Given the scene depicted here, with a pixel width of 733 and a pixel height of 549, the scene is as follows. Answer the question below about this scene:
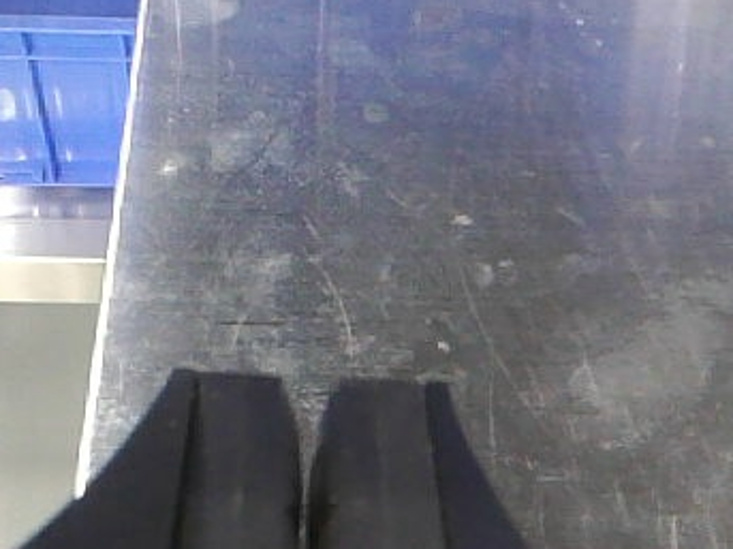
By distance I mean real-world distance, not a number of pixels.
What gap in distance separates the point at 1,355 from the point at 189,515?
1.061m

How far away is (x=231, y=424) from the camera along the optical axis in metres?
0.108

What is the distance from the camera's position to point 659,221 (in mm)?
292

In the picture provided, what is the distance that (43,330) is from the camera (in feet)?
3.651

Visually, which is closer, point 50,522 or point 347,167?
point 50,522

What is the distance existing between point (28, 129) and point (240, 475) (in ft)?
2.134

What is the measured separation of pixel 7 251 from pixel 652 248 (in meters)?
0.532

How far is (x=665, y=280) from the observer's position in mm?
280

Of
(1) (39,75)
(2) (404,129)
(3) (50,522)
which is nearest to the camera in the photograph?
(3) (50,522)

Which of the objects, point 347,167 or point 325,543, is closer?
point 325,543

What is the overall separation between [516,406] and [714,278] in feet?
0.219

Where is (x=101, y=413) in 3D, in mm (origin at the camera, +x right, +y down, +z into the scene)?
(-61, 32, 246)

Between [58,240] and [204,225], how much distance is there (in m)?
0.472

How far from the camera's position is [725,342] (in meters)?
0.271

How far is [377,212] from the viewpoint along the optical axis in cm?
28.7

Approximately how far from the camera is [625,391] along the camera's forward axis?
26.1cm

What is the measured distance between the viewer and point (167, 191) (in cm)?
28.5

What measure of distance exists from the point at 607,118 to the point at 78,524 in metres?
0.252

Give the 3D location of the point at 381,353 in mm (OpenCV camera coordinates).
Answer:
(4, 19, 262)

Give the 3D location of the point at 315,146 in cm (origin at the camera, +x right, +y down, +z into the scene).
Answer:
(-1.4, -3.6, 29.9)

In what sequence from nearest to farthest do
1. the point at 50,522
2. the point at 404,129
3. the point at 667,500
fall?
the point at 50,522 → the point at 667,500 → the point at 404,129

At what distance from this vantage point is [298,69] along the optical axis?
1.035 feet

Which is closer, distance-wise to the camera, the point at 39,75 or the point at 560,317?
the point at 560,317
